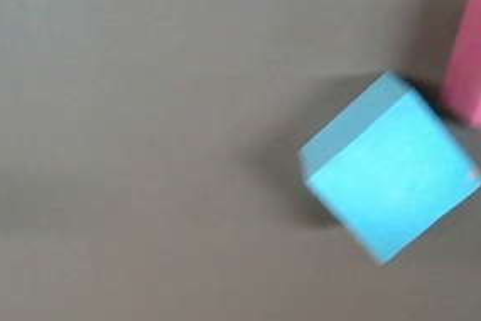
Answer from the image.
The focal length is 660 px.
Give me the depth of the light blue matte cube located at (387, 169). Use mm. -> 304 mm
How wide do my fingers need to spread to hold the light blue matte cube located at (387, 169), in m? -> 0.064 m
